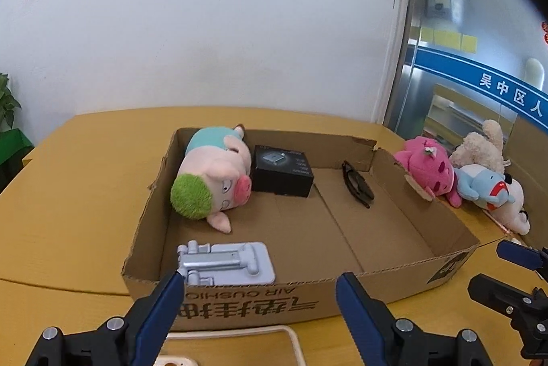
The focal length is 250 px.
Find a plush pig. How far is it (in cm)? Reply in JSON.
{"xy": [214, 181], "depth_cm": 29.9}
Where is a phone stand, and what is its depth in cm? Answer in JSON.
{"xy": [226, 264], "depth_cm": 25.9}
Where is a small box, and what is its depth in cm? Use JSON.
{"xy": [283, 170], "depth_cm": 40.0}
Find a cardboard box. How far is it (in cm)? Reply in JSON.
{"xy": [298, 302], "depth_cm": 20.3}
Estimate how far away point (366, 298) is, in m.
0.09
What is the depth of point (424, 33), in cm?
70.3
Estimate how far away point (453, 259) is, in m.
0.23
